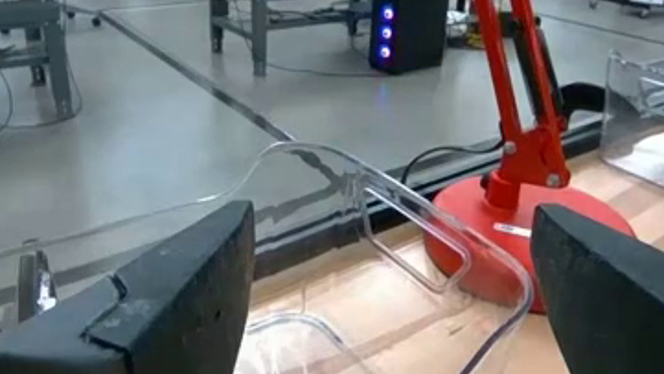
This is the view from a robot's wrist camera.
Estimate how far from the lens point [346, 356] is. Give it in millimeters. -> 336 millimeters
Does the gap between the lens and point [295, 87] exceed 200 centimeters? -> yes
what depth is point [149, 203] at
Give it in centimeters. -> 222.5 centimeters
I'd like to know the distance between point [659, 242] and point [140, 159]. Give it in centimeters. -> 235.4 centimeters
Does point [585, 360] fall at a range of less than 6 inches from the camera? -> yes
